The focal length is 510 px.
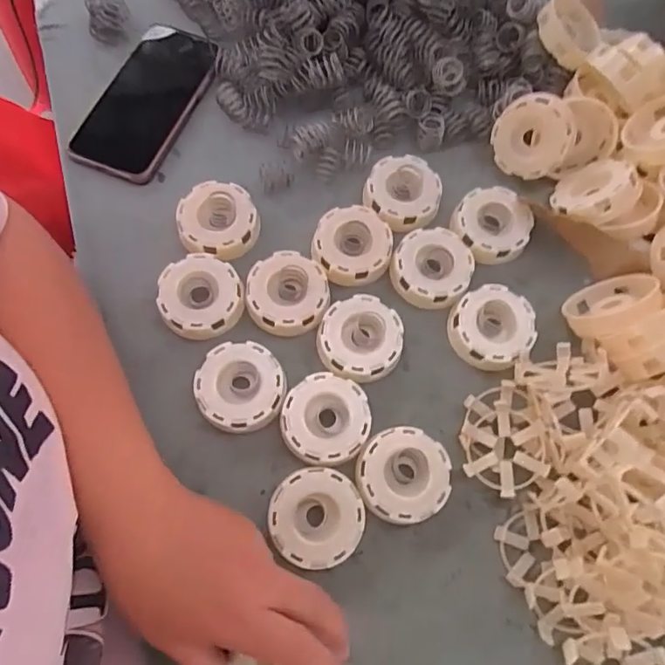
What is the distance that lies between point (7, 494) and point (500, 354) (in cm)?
33.1

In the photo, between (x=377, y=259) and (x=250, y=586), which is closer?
(x=250, y=586)

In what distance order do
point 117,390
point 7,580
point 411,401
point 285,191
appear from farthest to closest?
point 285,191 → point 411,401 → point 117,390 → point 7,580

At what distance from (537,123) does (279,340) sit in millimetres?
283

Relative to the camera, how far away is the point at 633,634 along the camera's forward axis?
1.040 ft

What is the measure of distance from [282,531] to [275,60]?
1.270 feet

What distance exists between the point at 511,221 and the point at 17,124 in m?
0.949

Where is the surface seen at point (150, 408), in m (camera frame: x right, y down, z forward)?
(-0.136, 0.057, 0.380)

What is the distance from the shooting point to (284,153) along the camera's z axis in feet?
1.492

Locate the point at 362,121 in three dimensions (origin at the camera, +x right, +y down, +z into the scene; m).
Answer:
(0.027, -0.191, 0.461)

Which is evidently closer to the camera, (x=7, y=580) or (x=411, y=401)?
(x=7, y=580)

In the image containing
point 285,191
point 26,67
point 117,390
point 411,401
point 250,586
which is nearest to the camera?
point 250,586

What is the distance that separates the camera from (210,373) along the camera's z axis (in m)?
0.374

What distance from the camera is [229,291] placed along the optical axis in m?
0.397

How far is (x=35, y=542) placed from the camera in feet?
0.865

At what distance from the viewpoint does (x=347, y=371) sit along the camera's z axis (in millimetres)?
385

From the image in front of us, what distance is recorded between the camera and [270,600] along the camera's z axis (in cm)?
28.6

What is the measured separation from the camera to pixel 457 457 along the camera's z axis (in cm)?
38.4

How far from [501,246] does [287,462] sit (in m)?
0.246

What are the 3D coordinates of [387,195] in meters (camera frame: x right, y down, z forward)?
(0.048, -0.118, 0.435)

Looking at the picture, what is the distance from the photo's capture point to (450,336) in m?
0.405

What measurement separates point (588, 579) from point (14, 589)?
0.320m
